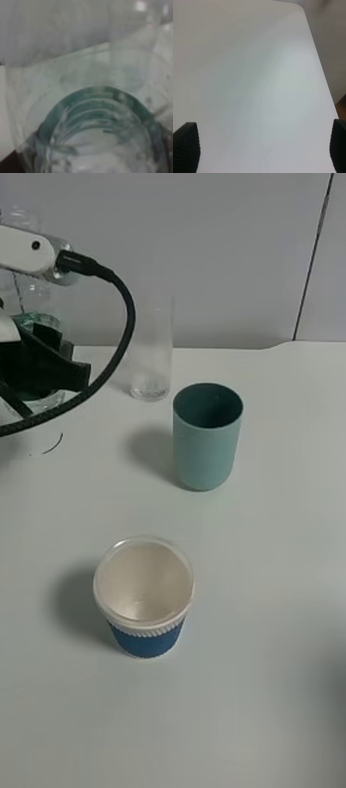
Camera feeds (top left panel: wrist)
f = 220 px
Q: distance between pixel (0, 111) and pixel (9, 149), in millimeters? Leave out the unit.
66

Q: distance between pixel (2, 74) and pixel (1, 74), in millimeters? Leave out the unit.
2

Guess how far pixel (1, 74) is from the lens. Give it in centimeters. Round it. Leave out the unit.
37

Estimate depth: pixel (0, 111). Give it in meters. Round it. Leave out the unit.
0.32

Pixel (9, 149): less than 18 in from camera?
Yes.

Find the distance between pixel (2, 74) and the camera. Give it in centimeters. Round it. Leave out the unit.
37

